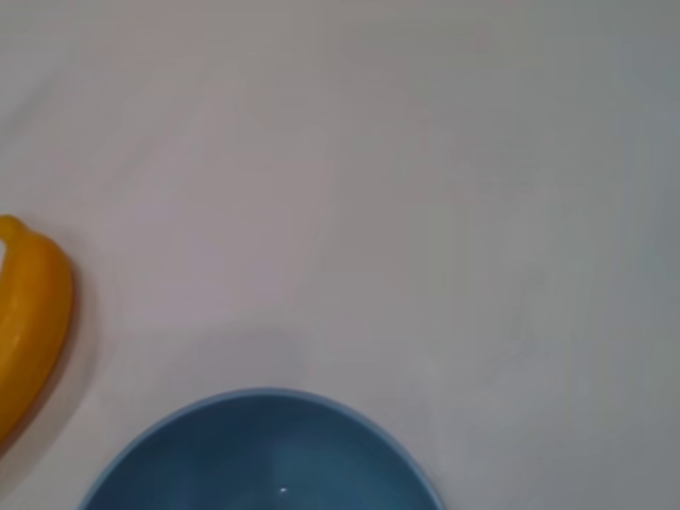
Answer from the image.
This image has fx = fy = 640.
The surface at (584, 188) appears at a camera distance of 13.5in.
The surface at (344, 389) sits 12.2in from the camera.
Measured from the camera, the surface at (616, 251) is 12.9in away.
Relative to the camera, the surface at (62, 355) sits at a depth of 13.2in.
